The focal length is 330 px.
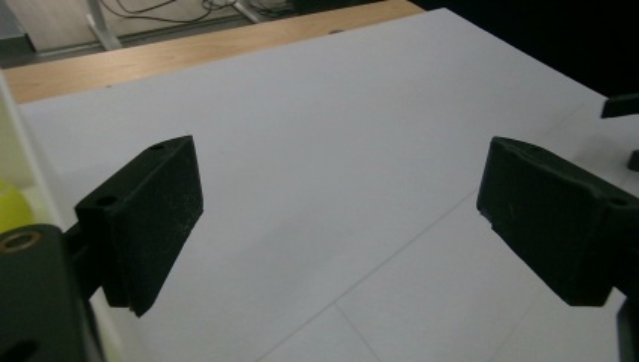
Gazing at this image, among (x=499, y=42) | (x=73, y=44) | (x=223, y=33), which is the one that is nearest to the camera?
(x=223, y=33)

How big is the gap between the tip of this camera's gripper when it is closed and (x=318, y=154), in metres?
0.21

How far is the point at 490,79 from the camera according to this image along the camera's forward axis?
1.560 ft

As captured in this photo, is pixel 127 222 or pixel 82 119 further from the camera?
pixel 82 119

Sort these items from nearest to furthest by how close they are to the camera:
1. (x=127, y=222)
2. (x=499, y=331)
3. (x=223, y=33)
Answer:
(x=127, y=222) → (x=499, y=331) → (x=223, y=33)

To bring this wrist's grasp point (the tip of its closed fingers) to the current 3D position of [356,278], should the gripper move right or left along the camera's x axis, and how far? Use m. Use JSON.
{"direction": "right", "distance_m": 0.022}

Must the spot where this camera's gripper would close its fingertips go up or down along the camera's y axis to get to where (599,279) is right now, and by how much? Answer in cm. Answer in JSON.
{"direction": "down", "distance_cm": 2.5}

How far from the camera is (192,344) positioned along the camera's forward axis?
193mm

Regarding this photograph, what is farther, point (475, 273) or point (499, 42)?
point (499, 42)

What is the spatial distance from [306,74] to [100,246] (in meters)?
0.37

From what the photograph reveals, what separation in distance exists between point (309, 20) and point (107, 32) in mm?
1447

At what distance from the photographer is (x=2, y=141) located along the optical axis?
0.699 ft

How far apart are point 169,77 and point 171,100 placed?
0.134 ft

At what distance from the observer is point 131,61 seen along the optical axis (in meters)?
0.40

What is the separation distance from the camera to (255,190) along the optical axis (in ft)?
0.90

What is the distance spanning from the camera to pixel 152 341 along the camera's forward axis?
0.19 meters

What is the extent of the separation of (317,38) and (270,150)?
0.24m

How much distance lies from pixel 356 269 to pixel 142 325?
0.14m

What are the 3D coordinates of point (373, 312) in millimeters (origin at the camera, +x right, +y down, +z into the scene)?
(37, 90, 223)

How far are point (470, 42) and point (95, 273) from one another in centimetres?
62.0

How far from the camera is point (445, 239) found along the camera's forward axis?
0.28 metres

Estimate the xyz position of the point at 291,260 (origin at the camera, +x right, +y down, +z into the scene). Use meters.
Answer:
(-0.020, 0.058, 0.239)

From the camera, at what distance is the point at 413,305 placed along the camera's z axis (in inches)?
9.16

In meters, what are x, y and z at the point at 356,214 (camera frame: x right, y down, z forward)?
(0.031, 0.028, 0.275)

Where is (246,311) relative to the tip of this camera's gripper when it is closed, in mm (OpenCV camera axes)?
(-52, 89, 103)

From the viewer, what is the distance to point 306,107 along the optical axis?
1.175 feet

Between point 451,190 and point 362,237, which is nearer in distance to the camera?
point 362,237
